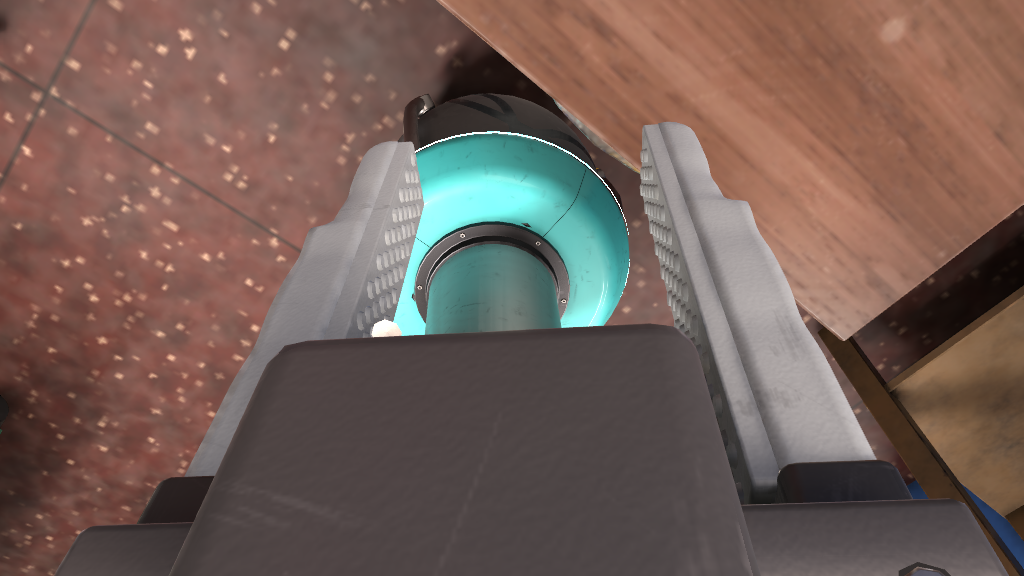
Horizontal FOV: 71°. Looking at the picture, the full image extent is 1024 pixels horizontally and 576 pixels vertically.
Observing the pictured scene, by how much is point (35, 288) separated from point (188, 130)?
0.463m

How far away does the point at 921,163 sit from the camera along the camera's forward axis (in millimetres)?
463

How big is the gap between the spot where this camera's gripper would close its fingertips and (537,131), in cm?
81.7

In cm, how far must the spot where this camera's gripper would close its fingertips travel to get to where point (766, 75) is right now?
31.7

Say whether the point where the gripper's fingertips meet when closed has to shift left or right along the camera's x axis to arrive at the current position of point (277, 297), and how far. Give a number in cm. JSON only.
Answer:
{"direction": "left", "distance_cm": 4.2}

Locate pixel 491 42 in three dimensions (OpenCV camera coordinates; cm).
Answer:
(-1.2, -14.1, 41.3)

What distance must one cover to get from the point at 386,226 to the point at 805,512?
0.302ft

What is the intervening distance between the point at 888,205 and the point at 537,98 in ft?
2.522

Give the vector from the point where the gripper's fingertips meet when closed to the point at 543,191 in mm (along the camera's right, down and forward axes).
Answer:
(33, -84, 665)

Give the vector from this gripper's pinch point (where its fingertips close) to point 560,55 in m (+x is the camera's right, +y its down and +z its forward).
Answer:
(0.024, -0.107, 0.252)

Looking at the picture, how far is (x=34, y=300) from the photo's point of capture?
1.344 metres

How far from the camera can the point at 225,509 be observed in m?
0.040

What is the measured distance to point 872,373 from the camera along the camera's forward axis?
129.3cm

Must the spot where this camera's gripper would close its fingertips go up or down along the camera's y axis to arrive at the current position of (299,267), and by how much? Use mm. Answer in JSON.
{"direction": "down", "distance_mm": 25}

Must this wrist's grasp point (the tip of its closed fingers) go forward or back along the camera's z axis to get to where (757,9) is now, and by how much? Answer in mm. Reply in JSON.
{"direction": "forward", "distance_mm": 242}

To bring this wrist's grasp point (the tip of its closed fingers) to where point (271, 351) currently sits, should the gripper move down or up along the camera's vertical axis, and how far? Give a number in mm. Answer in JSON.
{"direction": "down", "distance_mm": 37}

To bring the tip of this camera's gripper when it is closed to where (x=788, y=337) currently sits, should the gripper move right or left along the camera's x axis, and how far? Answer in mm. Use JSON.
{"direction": "right", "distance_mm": 33}

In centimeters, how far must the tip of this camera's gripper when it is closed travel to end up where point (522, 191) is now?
66.8

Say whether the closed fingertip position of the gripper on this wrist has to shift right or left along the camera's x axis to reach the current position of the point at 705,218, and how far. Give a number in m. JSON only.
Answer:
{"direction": "right", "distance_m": 0.029}

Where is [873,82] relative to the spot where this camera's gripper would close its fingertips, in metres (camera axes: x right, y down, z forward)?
(0.215, -0.096, 0.267)
